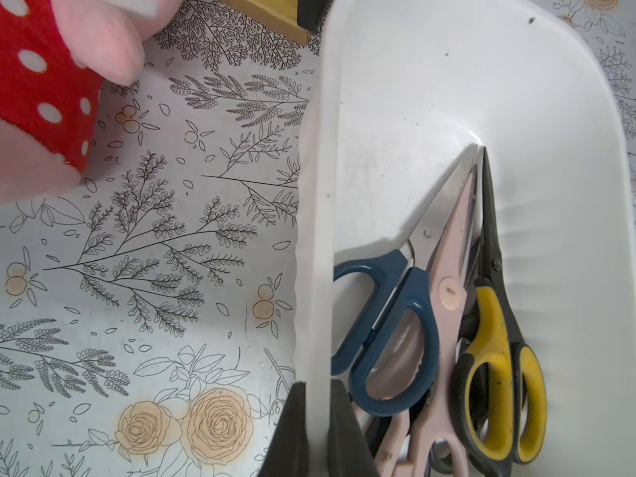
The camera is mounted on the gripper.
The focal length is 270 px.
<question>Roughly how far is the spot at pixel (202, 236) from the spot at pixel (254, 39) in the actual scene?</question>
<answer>roughly 12.8 cm</answer>
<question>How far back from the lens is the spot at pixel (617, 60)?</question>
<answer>roughly 21.9 cm</answer>
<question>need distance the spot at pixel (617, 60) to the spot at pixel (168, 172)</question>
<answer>roughly 34.7 cm</answer>
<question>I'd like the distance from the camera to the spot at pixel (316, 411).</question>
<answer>roughly 6.7 cm</answer>
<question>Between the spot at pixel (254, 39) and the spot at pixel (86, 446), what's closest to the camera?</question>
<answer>the spot at pixel (86, 446)</answer>
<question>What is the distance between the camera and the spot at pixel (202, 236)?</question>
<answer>roughly 16.0 cm</answer>
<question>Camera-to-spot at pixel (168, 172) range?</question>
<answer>roughly 16.2 cm</answer>
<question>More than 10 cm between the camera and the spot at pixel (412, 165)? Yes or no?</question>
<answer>yes</answer>
